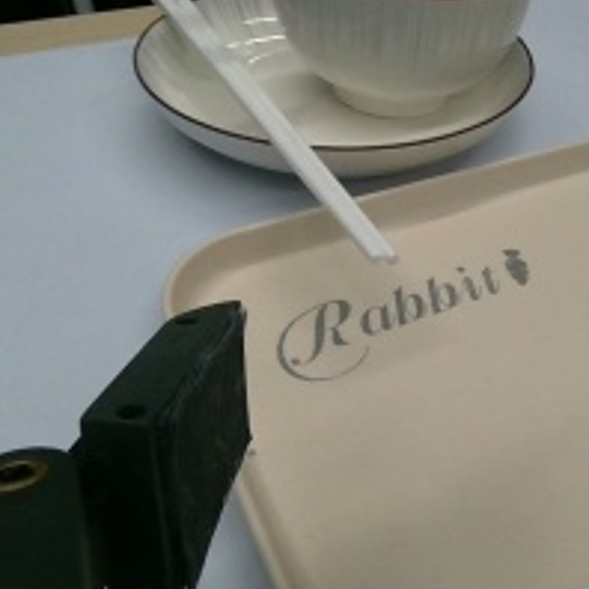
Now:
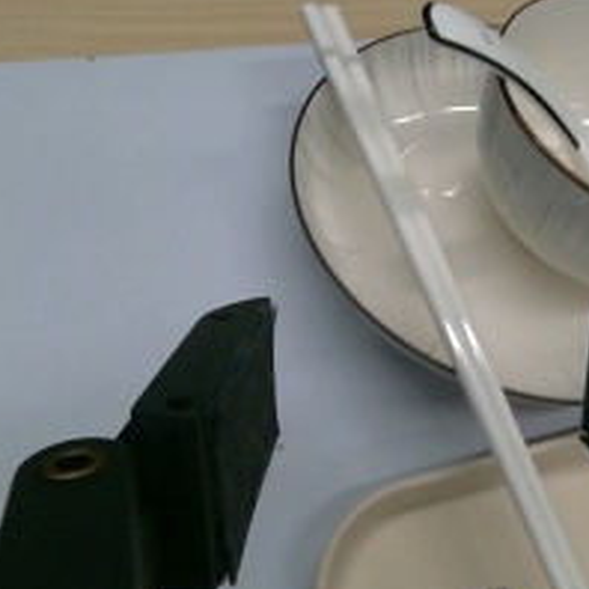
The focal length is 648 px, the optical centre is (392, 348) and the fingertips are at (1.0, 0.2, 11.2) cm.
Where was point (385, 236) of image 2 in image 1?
[235, 109]
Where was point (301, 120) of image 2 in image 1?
[142, 41]
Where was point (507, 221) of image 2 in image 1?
[331, 79]
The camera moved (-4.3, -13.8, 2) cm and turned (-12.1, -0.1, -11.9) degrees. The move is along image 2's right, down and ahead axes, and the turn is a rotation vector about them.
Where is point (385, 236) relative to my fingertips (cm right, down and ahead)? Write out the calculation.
Match in image 1: (235, 109)
Lens distortion: small
Corrected for the turn = (235, 109) rotated by (12.1, 0.1, 11.9) degrees = (292, -93)
Shift in y = -93 − 236 = -329 px
Pixels from centre = -93 − 348 = -441 px
Depth = (focal length × move down − pixels from centre × move ahead) ÷ shift = (648 × (-13.8) − (-441) × 2) ÷ (-329) = (-8942.4 − (-882)) ÷ (-329) = -8060.4 ÷ (-329) = 24.5 cm
Right of the camera = (x − centre x) × depth ÷ focal length = (385 − 392) × 24.5 ÷ 648 = -0.3 cm
Down from the camera = (y − centre y) × depth ÷ focal length = (236 − 348) × 24.5 ÷ 648 = -4.2 cm
From the fingertips = (right, down, depth) − fingertips = (-0.3, -4.2, 24.5) − (1.0, 0.2, 11.2) = (-1.3, -4.4, 13.3) cm
Between the fingers? no
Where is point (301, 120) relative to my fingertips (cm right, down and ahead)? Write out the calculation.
Match in image 1: (142, 41)
Lens distortion: small
Corrected for the turn = (142, 41) rotated by (12.1, 0.1, 11.9) degrees = (201, -202)
Shift in y = -202 − 120 = -322 px
Pixels from centre = -202 − 348 = -550 px
Depth = (focal length × move down − pixels from centre × move ahead) ÷ shift = (648 × (-13.8) − (-550) × 2) ÷ (-322) = (-8942.4 − (-1100)) ÷ (-322) = -7842.4 ÷ (-322) = 24.4 cm
Right of the camera = (x − centre x) × depth ÷ focal length = (301 − 392) × 24.4 ÷ 648 = -3.4 cm
Down from the camera = (y − centre y) × depth ÷ focal length = (120 − 348) × 24.4 ÷ 648 = -8.6 cm
From the fingertips = (right, down, depth) − fingertips = (-3.4, -8.6, 24.4) − (1.0, 0.2, 11.2) = (-4.4, -8.8, 13.2) cm
Between the fingers? no
